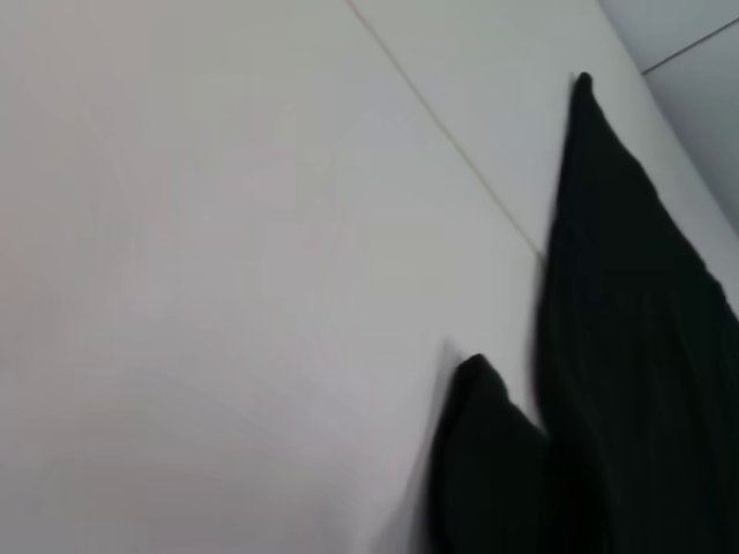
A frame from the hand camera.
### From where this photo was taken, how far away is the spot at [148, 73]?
21.7 cm from the camera.

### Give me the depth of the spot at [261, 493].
Close to 18.5 cm.

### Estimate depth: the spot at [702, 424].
About 48.4 cm.

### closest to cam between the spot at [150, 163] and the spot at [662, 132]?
Pretty sure it's the spot at [150, 163].

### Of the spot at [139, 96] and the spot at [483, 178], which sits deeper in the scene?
The farther one is the spot at [483, 178].

